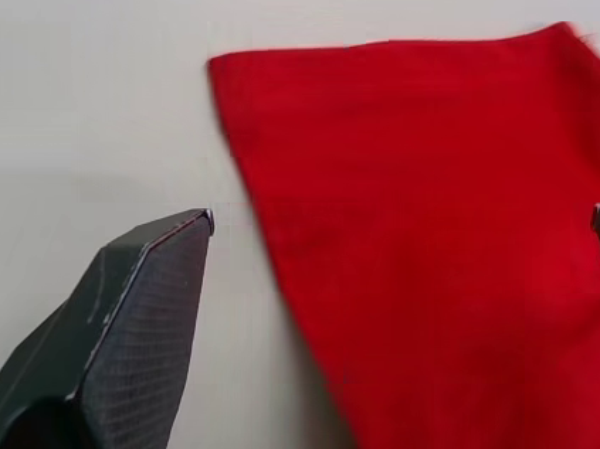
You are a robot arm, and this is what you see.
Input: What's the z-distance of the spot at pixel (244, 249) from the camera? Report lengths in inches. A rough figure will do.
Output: About 5 inches.
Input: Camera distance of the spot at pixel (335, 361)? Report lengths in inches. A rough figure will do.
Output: Looks like 5 inches.
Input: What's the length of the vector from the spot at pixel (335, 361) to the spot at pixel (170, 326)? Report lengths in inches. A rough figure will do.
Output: It's about 2 inches.
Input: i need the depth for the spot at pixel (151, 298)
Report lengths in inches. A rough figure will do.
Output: Depth: 3 inches.
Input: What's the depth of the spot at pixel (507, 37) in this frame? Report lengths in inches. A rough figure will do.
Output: The spot at pixel (507, 37) sits about 7 inches away.
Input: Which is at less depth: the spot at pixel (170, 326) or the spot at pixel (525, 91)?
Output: That's the spot at pixel (170, 326).
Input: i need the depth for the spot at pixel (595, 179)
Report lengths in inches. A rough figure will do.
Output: It's 6 inches away.
